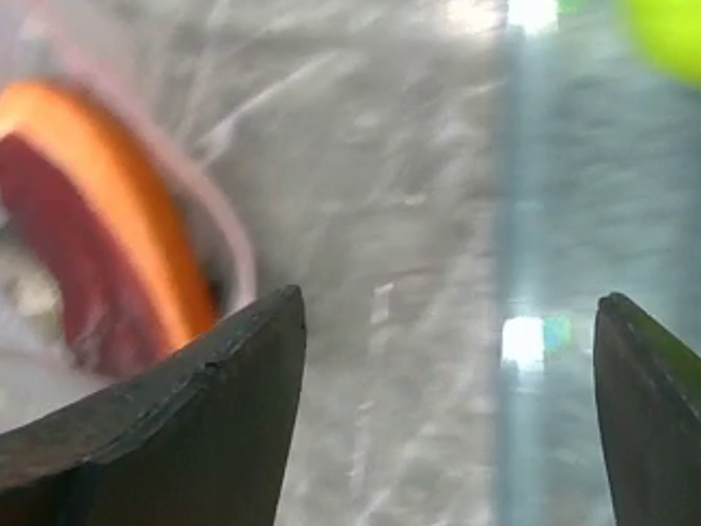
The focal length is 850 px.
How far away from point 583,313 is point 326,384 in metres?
0.14

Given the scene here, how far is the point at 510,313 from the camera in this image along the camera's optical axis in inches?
13.71

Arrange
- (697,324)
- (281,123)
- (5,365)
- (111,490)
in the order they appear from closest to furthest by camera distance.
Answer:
1. (111,490)
2. (697,324)
3. (281,123)
4. (5,365)

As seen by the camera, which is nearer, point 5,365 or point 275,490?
point 275,490

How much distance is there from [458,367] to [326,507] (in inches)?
4.37

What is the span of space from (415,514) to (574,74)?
210 mm

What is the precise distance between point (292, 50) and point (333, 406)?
172mm

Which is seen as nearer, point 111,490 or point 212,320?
point 111,490

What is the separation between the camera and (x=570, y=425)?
1.106 feet

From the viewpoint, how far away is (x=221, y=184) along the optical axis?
44.7 cm

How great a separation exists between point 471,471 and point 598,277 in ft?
0.35

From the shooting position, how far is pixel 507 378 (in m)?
0.35

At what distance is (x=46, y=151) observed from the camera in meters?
0.46

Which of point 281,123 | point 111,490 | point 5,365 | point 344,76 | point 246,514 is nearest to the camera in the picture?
point 111,490

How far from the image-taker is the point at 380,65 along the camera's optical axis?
14.77 inches

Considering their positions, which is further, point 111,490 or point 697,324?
point 697,324

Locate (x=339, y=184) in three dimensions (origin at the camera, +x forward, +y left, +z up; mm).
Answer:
(398, 4, 37)

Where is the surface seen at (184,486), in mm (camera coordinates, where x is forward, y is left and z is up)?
(96, 17, -24)

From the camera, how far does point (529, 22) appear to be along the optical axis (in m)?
0.33

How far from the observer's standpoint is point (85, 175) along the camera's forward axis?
44.3cm

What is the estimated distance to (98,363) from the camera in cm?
44.9

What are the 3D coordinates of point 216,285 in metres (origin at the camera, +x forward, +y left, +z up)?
(0.455, 0.068, -0.011)

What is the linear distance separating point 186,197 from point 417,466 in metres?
0.19
